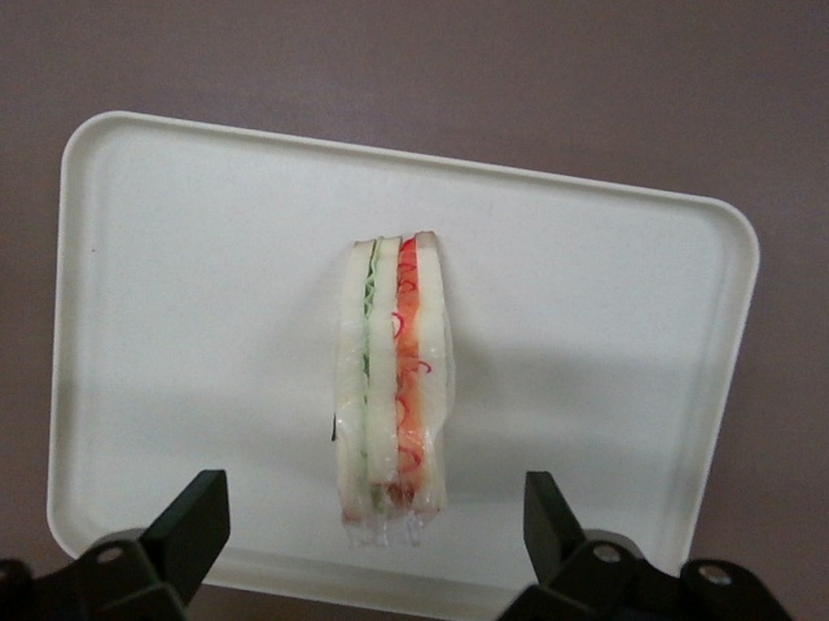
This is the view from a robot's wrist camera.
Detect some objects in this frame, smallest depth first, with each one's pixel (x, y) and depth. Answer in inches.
wrapped sandwich: [395, 361]; 8.6 in
white tray: [599, 326]; 11.1 in

